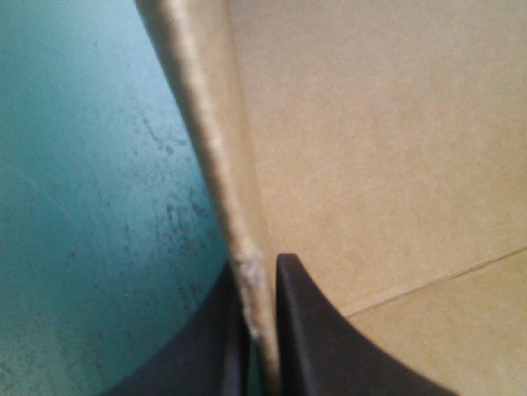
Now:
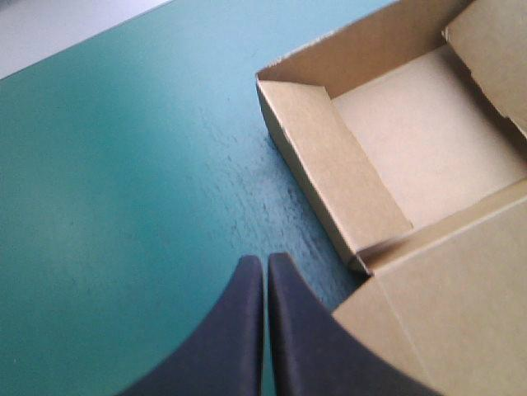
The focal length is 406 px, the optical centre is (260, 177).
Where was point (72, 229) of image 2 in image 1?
out of view
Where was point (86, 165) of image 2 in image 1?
out of view
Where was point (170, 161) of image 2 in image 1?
out of view
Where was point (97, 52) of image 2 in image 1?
out of view
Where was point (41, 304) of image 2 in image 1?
out of view
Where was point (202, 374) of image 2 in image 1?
on the gripper
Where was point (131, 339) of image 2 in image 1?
out of view
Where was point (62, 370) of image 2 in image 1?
out of view
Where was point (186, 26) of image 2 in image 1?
out of view
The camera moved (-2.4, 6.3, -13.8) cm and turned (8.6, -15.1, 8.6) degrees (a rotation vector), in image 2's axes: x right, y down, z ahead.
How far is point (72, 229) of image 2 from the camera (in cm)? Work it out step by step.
Same point in image 1: out of view, so can't triangulate
Estimated depth ≈ 45.8 cm
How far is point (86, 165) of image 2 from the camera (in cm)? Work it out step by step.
Same point in image 1: out of view, so can't triangulate
Estimated depth ≈ 48.4 cm
